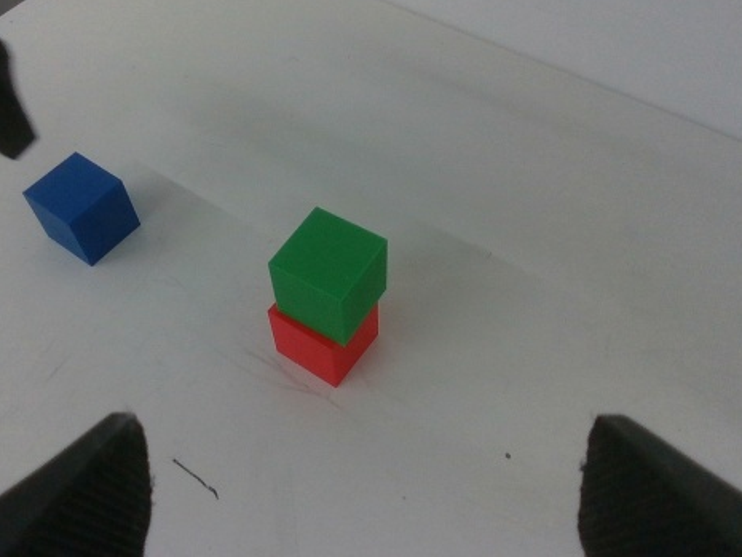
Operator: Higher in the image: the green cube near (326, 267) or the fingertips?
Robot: The green cube near (326, 267) is higher in the image.
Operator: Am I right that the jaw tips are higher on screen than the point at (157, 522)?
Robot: Yes.
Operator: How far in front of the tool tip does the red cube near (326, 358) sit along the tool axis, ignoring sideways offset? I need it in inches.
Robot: Roughly 12.1 in.
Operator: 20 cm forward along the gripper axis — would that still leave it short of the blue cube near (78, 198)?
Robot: yes
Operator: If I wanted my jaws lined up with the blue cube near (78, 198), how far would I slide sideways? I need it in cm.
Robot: Best guess: 18.7 cm to the left.
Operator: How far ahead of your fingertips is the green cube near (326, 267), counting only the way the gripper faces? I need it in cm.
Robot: Approximately 28.1 cm.
